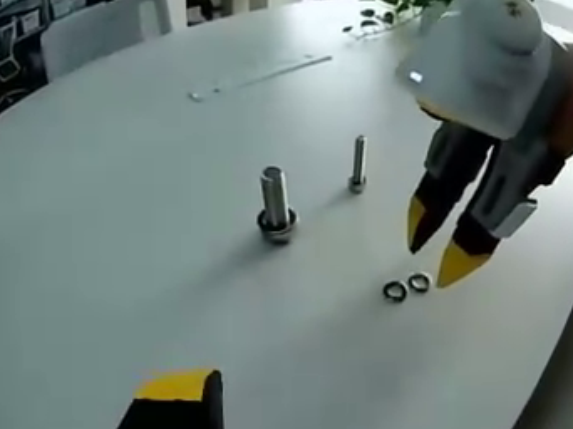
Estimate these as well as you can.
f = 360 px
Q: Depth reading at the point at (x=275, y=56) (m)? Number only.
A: 0.703
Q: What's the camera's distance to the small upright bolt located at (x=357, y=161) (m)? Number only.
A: 0.343
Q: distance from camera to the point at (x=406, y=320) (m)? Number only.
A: 0.250
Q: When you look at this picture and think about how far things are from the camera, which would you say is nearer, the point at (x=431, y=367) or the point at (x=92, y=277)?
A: point at (x=431, y=367)
